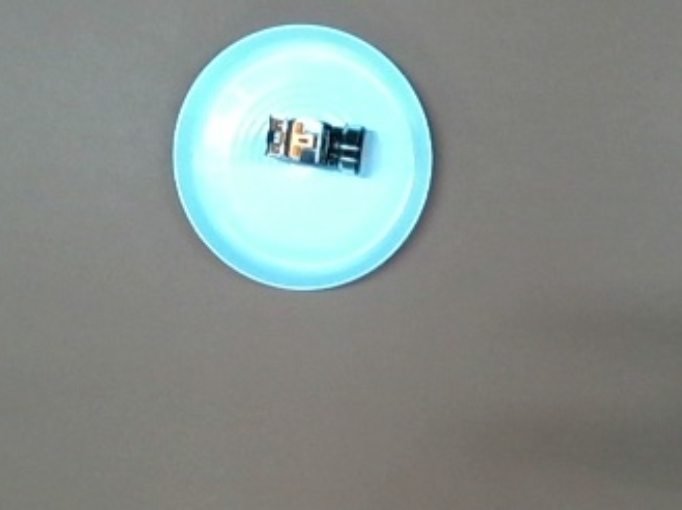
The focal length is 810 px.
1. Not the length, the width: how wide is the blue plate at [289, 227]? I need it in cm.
18.5 centimetres
